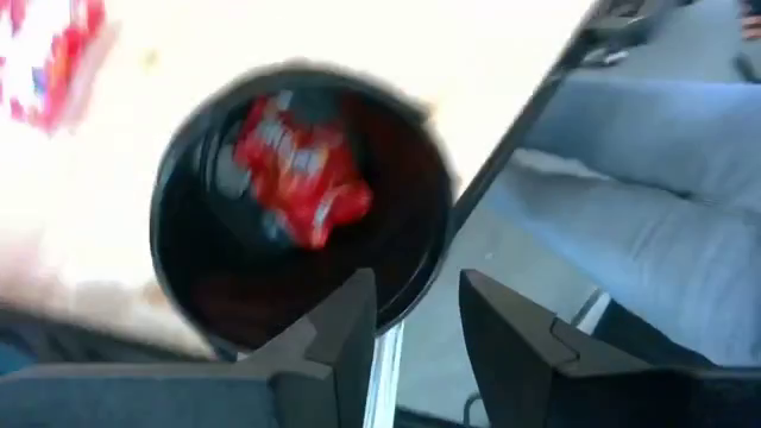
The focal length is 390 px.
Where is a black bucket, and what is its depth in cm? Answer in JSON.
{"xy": [215, 285], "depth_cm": 19.8}
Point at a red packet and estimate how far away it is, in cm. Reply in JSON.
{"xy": [49, 27], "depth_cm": 20.6}
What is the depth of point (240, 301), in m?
0.211
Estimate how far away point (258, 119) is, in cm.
24.6
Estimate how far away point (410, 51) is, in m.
0.285
